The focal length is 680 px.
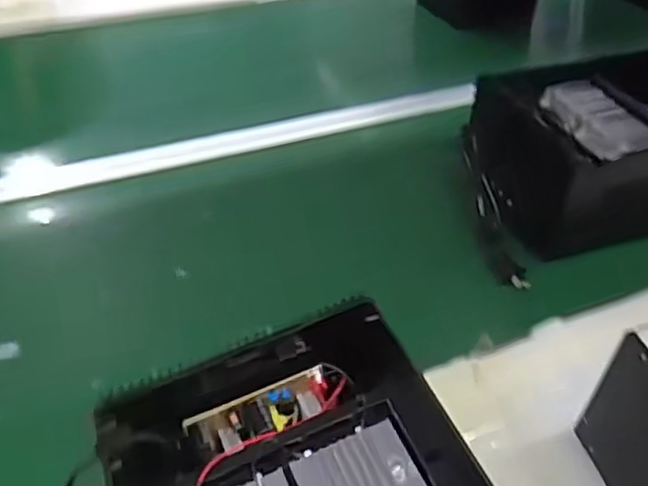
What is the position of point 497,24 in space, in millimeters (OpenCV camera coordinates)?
(312, -395, 1196)

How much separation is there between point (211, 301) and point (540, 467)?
0.39 m

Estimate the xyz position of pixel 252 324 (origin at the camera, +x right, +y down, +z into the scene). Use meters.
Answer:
(-0.079, 0.090, 0.762)

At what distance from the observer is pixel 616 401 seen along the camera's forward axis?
0.50 m

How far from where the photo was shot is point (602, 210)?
70.2 cm

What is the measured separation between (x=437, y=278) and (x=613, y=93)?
0.30 m

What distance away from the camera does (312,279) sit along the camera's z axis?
0.77 metres

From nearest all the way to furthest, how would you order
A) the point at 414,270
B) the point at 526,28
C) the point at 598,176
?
the point at 598,176 < the point at 414,270 < the point at 526,28

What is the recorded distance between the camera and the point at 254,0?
1.23 metres

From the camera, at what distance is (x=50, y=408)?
0.67 meters

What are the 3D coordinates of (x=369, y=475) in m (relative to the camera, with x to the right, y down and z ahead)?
(0.028, 0.140, 0.415)

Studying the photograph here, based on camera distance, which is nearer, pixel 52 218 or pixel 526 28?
pixel 52 218

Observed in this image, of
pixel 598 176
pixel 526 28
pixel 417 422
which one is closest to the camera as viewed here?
pixel 417 422

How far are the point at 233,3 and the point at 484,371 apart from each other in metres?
0.89

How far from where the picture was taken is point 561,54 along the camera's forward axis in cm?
167.1

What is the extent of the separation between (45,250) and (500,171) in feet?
1.66

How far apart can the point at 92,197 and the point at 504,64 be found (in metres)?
0.82

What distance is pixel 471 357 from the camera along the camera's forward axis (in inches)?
24.96

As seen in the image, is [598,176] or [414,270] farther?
[414,270]

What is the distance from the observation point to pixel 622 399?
1.605 ft

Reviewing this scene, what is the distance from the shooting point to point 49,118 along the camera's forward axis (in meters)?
1.66
